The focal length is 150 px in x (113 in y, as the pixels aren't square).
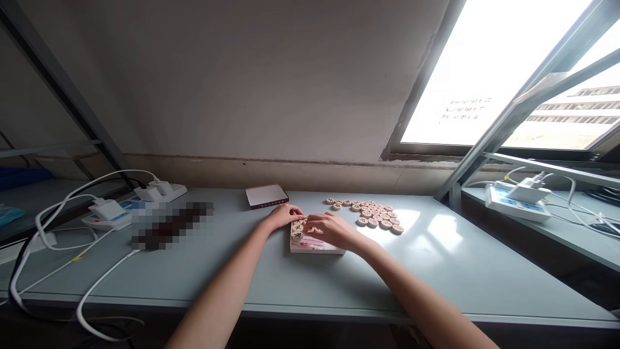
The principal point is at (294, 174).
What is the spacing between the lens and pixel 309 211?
17.62 inches

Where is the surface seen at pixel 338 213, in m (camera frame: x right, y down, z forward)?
(0.131, 0.156, 0.453)

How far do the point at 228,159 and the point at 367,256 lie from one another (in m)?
0.572

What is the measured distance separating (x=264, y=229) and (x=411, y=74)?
2.079 feet

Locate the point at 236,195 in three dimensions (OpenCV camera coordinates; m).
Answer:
(-0.205, 0.097, 0.524)

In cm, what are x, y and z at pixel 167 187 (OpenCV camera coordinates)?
(-40.3, 5.6, 47.8)

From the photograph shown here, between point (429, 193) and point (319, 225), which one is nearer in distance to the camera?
point (319, 225)

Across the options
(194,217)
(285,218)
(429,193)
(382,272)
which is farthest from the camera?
(429,193)

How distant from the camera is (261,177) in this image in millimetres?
633

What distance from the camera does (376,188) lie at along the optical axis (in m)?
0.618

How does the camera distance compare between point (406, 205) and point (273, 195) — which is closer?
point (273, 195)

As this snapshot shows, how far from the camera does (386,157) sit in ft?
1.821

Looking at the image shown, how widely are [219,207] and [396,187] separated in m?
0.656

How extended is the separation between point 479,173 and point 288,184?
2.402 feet

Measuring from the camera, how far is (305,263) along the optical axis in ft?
0.995

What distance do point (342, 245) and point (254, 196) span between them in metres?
0.318

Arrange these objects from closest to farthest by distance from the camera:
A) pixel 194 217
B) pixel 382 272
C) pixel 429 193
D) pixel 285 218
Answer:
pixel 382 272 < pixel 285 218 < pixel 194 217 < pixel 429 193

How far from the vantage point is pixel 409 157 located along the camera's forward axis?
55.7cm

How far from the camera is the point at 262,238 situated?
306 mm

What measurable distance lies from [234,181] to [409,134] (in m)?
6.368

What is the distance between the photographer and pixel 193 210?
43.4cm

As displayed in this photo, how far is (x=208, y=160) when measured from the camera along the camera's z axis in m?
0.600
